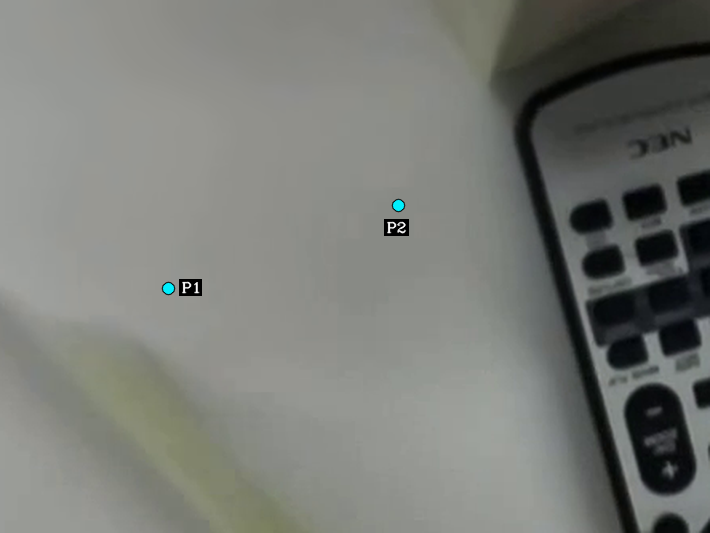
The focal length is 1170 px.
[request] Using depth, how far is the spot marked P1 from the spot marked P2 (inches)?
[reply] Roughly 1.9 in.
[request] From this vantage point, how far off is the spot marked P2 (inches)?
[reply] Roughly 9.6 in.
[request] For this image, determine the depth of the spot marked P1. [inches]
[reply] Roughly 9.8 in.
